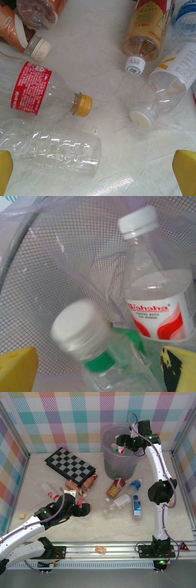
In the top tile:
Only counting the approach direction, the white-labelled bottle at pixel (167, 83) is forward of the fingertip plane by 170 mm.
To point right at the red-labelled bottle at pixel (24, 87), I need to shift 72 mm left and 8 mm up.
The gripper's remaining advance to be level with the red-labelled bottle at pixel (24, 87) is 90 mm.
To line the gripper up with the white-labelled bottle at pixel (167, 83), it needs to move 121 mm right.
